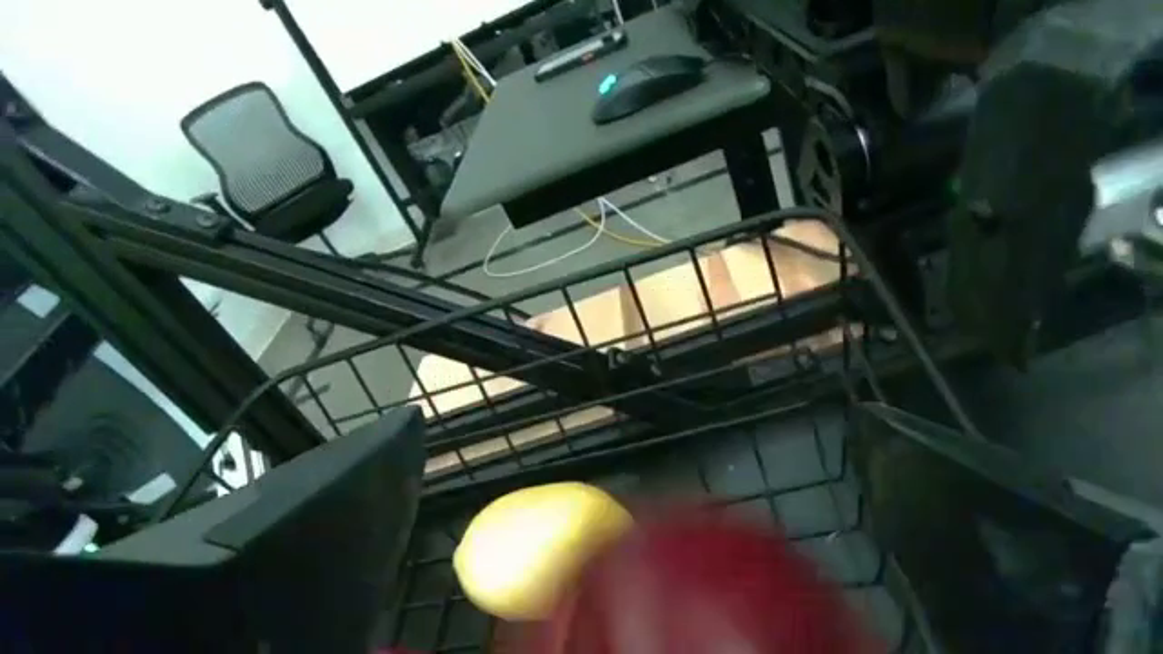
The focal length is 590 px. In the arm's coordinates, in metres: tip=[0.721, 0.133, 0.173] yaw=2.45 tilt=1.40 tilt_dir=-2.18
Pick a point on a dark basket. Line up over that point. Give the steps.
Dark basket: pixel (600, 355)
Where the gripper would land: below the image
Error right in the image ≈ -0.040 m
Error up in the image ≈ 0.159 m
Image right, in the arm's axes = (cos(yaw), sin(yaw)) = (cos(2.45), sin(2.45)) = (-0.770, 0.638)
Image up, in the arm's axes = (-sin(yaw), cos(yaw)) = (-0.638, -0.770)
Move = error right × image right + error up × image up = -0.040 × (-0.770, 0.638) + 0.159 × (-0.638, -0.770) = (-0.071, -0.148) m
New position = tip + move = (0.721, 0.133) + (-0.071, -0.148) = (0.650, -0.015) m
Distance to move = √((-0.071)² + (-0.148)²) = 0.164 m
Lined up before moving (within 0.02 m)? 0.164 ≥ 0.02, so no
